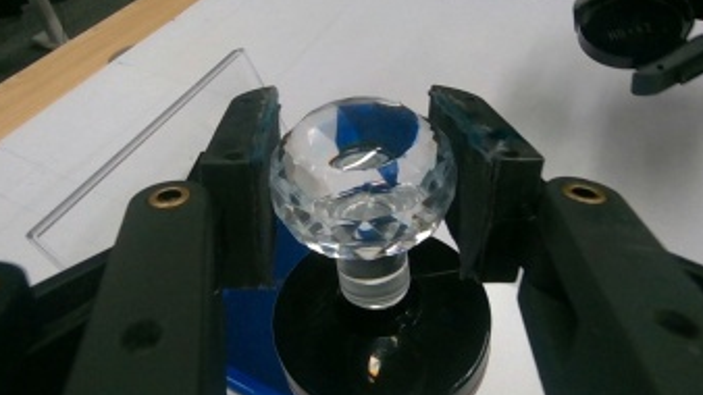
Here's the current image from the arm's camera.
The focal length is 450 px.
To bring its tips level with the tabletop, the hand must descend 15.3 cm.
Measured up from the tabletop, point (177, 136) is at 7.9 cm.
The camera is 22.7 cm above the tabletop.
